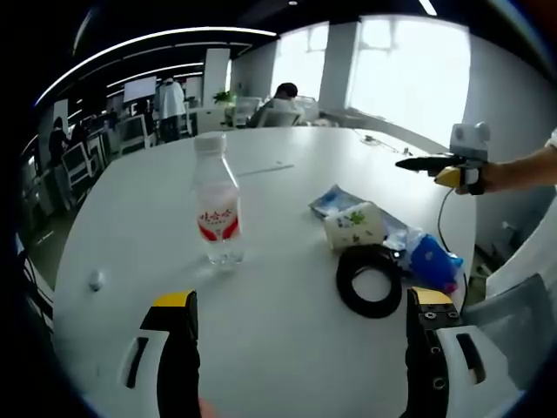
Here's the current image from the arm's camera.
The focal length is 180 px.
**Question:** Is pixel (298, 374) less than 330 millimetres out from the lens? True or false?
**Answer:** true

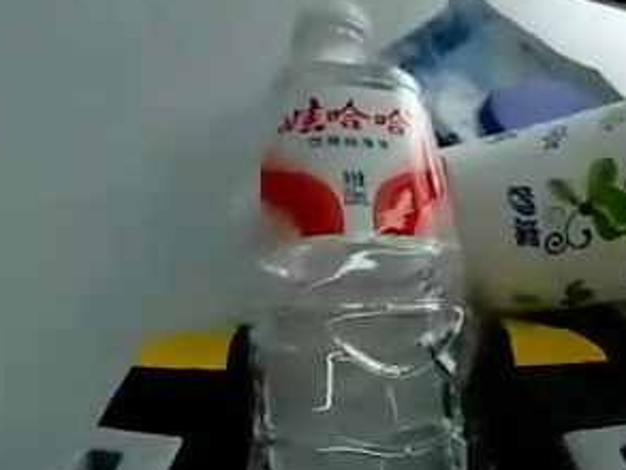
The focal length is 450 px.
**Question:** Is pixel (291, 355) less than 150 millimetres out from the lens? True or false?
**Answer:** true

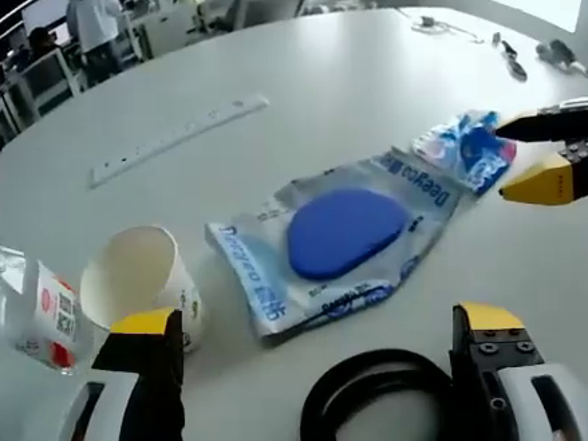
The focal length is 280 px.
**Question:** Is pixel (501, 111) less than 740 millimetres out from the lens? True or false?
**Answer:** true

